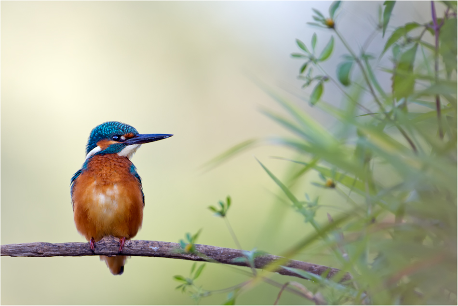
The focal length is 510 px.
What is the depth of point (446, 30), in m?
0.40
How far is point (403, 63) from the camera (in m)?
0.43
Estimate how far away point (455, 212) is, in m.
0.34
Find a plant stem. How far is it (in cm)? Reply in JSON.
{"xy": [373, 92], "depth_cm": 41.7}
